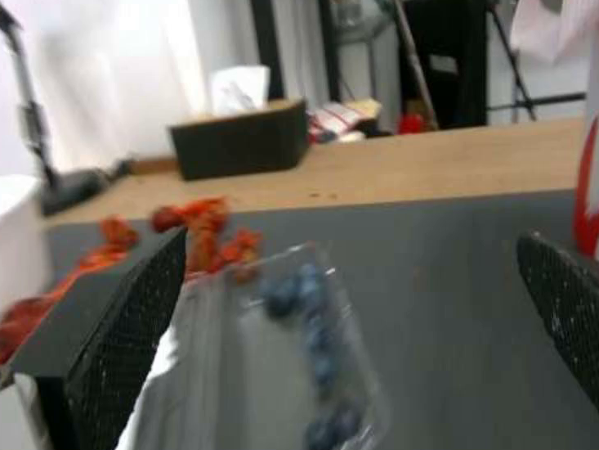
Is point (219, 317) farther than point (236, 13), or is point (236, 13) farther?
point (236, 13)

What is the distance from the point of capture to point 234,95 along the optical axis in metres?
0.697

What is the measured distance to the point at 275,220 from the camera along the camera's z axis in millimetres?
508

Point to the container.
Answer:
[306,336]

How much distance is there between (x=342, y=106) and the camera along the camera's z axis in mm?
1304

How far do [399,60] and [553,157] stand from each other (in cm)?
217.7

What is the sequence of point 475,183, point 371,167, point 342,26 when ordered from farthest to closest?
1. point 342,26
2. point 371,167
3. point 475,183

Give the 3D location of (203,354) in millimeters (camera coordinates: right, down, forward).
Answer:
(-79, 81, 332)

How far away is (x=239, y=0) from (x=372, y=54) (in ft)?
2.996

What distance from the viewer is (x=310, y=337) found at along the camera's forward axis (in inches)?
11.23

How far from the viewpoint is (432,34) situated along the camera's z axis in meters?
2.348

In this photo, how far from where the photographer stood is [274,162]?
65.9 centimetres

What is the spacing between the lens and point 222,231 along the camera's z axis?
0.513 meters

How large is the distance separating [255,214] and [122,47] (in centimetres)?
42.3

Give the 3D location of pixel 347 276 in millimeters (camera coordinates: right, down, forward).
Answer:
(46, 37, 379)

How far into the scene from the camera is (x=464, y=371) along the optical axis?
26.2cm

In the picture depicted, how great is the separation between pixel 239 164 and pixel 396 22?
1969 mm

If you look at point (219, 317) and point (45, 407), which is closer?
point (45, 407)
